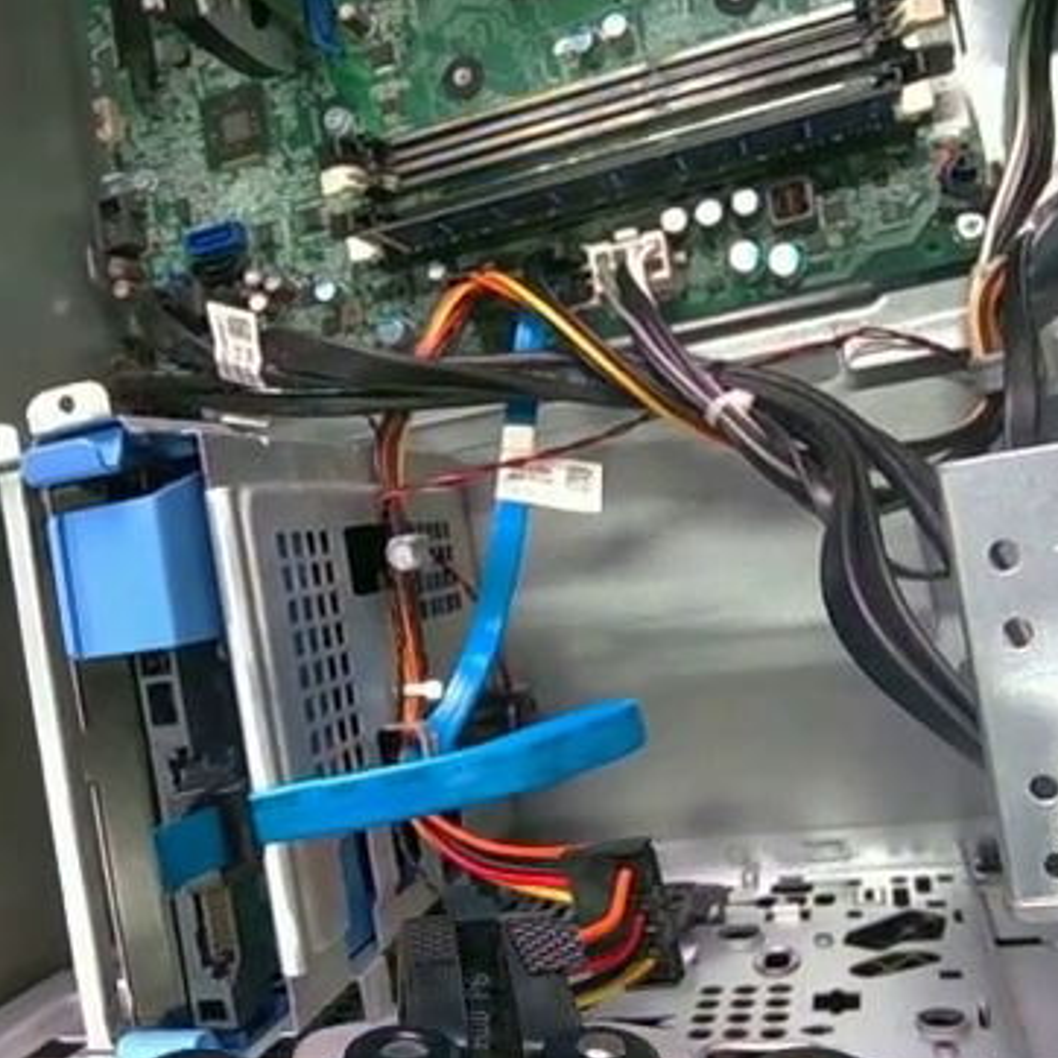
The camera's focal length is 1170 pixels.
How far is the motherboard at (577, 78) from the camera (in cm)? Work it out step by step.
True span ≈ 24.9 cm
Edge pixels: (94, 78), (948, 78)
Apparent span = 948 − 94 = 854 px
Depth = focal length × true span / apparent span = 1170 × 24.9 / 854 = 34.1 cm
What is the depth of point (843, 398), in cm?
30.3
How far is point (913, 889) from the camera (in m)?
0.284
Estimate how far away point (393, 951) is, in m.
0.246
